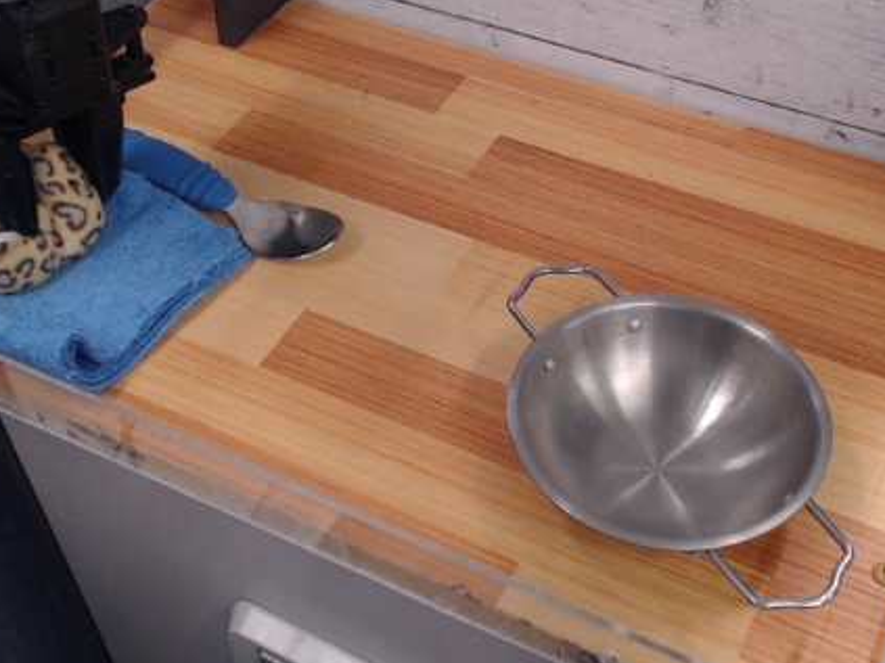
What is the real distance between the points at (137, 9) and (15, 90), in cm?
6.6
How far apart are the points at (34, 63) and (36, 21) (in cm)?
1.5
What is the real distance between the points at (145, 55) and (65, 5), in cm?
7.7
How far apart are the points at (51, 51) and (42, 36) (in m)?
0.007
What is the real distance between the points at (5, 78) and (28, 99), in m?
0.01
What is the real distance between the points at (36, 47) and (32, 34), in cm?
0.5
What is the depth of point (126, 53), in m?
0.48
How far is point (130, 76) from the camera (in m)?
0.48
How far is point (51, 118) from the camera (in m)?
0.42
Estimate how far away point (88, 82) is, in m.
0.43
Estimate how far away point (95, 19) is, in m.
0.42
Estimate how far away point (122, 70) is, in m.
0.48
